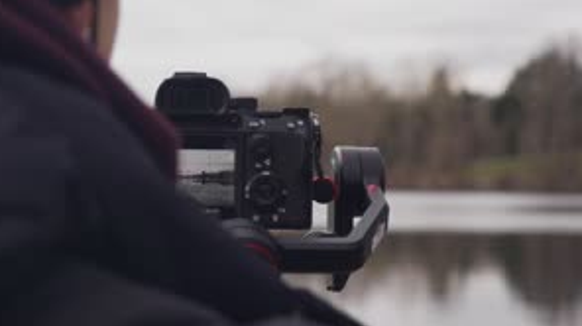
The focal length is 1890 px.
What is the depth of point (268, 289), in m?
0.661
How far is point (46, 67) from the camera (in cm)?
63.8
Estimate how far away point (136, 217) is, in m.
0.633
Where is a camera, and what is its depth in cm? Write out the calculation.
Pixel: (276, 175)
Opposite edges: (158, 91), (376, 246)
Size in pixels = √((376 - 158)² + (246 - 91)²) = 267 px
True size ≈ 16.0 cm
Distance from the camera = focal length × true size / size in pixels = 1890 × 16.0 / 267 = 113.3 cm
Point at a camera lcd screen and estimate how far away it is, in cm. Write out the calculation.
Pixel: (209, 175)
Opposite edges: (185, 150), (234, 205)
Size in pixels = √((234 - 185)² + (205 - 150)²) = 74 px
True size ≈ 4.4 cm
Distance from the camera = focal length × true size / size in pixels = 1890 × 4.4 / 74 = 112.4 cm
